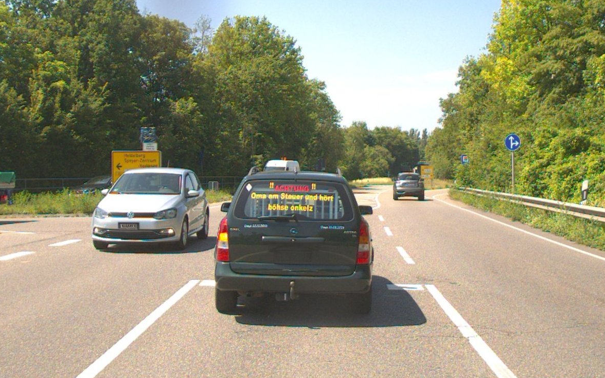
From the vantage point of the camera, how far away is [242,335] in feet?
25.3

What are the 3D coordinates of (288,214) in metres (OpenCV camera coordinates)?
(-0.15, 0.25, 8.68)

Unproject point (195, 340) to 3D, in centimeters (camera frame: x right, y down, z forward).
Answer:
(-94, 127, 736)

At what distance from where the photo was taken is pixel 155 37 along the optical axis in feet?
209

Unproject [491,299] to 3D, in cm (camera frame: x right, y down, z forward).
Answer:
(223, 124, 978)

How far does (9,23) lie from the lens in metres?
50.3

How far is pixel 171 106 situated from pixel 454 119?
23.0m

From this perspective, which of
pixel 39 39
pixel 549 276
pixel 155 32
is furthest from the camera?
pixel 155 32

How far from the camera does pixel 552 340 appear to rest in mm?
7429

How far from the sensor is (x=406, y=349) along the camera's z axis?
7046 mm

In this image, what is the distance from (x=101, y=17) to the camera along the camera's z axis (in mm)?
53306

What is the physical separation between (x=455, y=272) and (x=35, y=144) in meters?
37.9

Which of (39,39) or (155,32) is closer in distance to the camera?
(39,39)

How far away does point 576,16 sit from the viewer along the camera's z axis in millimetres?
36615

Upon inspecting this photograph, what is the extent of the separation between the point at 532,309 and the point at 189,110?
5467 cm

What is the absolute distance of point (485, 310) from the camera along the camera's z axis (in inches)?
356

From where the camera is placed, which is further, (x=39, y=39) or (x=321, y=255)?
(x=39, y=39)

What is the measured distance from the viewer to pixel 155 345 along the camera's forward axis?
709 cm

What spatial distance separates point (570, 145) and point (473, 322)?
22865 mm

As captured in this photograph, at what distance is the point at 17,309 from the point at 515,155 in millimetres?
31704

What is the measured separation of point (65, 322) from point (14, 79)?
46.3m

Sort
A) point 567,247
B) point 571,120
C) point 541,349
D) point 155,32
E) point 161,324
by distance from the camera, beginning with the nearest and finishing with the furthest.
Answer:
1. point 541,349
2. point 161,324
3. point 567,247
4. point 571,120
5. point 155,32

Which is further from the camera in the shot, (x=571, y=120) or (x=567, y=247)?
(x=571, y=120)
